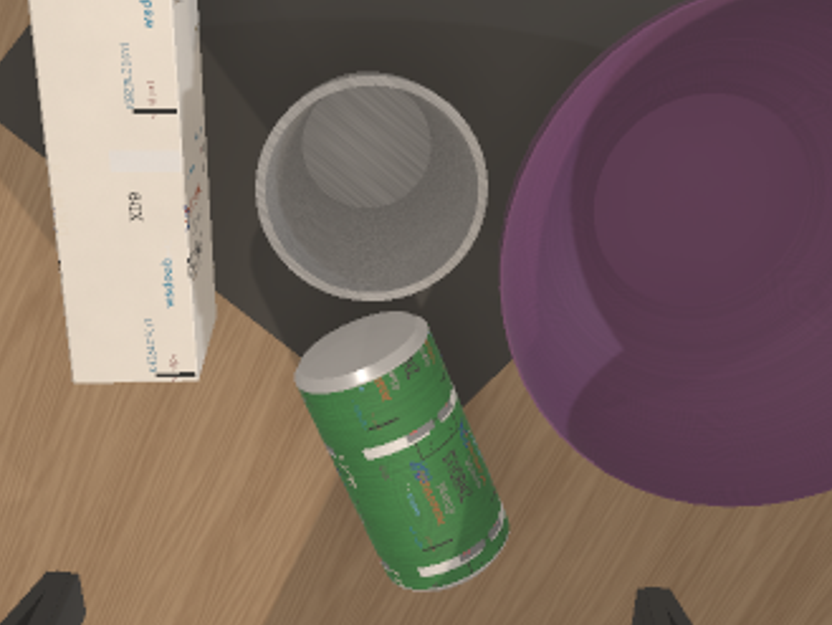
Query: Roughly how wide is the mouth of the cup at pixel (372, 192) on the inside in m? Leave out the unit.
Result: 0.082
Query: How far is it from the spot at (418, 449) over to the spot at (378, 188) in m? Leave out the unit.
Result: 0.121
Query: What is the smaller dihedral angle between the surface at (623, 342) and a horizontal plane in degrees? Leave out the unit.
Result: 46
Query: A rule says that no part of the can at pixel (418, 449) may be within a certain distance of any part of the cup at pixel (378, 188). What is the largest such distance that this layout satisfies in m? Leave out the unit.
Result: 0.037
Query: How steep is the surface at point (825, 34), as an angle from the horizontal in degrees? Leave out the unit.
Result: 54
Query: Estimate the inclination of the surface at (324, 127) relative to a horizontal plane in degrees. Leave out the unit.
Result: 1
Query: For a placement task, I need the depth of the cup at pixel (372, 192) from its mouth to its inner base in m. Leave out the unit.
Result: 0.081
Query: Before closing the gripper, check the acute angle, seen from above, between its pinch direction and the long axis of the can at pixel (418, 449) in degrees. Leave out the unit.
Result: 68
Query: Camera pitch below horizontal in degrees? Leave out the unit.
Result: 68
